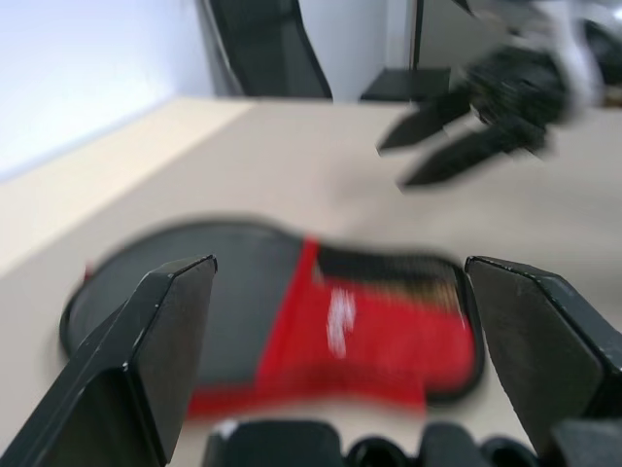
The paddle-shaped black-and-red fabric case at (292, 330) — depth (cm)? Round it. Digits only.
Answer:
26
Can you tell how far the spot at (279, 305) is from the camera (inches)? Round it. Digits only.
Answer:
11
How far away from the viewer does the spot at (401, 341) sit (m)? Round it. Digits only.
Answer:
0.24
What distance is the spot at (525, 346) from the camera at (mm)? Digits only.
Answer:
77
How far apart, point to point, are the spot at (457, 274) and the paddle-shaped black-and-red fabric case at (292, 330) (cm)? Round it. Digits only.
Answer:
13
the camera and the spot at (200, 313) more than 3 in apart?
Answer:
yes
